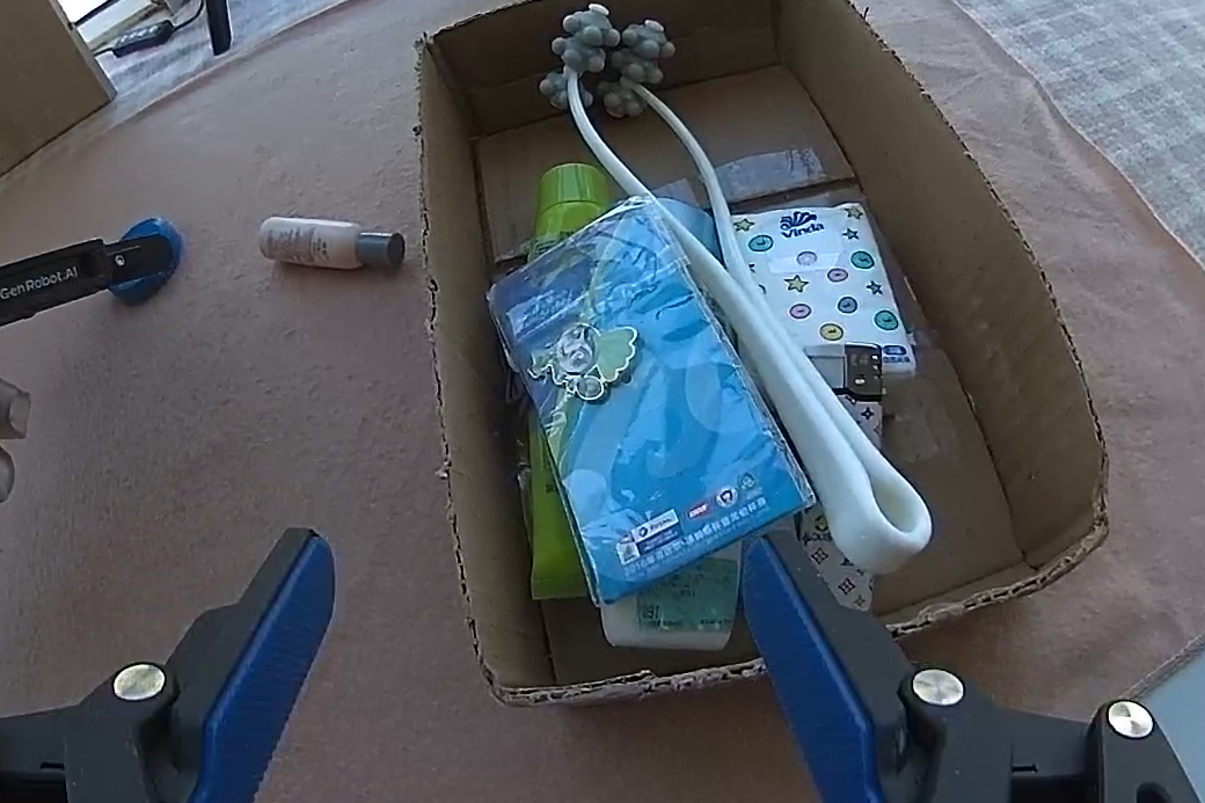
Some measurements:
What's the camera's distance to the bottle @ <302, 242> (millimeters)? 305
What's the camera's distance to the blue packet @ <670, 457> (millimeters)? 178
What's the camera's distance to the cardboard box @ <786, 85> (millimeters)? 298
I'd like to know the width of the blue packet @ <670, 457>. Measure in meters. 0.06
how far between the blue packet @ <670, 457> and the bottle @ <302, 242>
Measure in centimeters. 20
